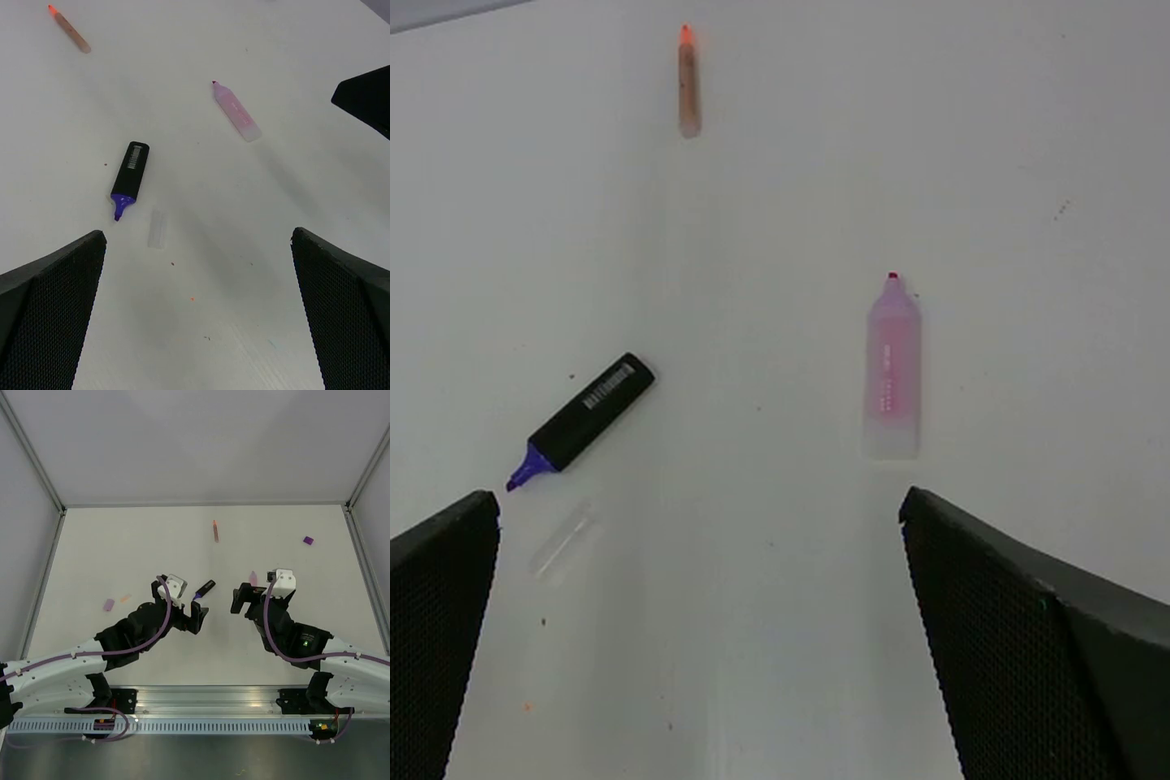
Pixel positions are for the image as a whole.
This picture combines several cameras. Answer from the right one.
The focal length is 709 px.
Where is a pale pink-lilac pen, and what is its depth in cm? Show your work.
Pixel: (890, 365)
Opposite edges: (867, 365), (922, 365)
Apparent size = 922 - 867 = 55 px
Real size ≈ 2.7 cm
Distance from the camera = focal length * real size / apparent size = 709 * 2.7 / 55 = 34.8 cm
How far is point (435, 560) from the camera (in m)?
0.116
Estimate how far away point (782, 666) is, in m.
0.312
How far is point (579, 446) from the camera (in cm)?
37.4
